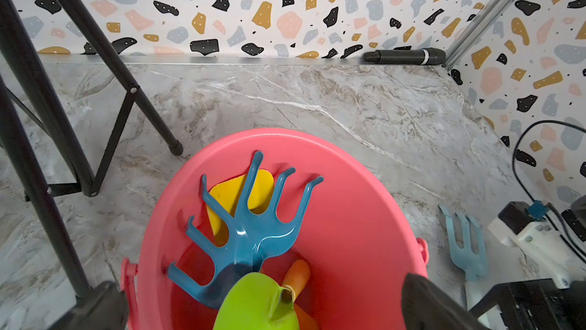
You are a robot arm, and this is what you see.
Do I correct left or right to get aligned with the orange handle @ (299, 273)?
A. right
B. left
A. right
left/right distance from the fingertips to the green spade
Left by 0.2 inches
How much should the hand move up or down, in its own frame, to line up with the green spade?
A. up by 5.0 inches
B. down by 5.0 inches
B. down by 5.0 inches
The gripper tips — how far from the blue forked plastic rake?
A. 14.2 inches
B. 7.3 inches
B. 7.3 inches
In the direction the gripper is pointing, how far off is the green spade?
A. 5.2 inches
B. 2.4 inches
B. 2.4 inches
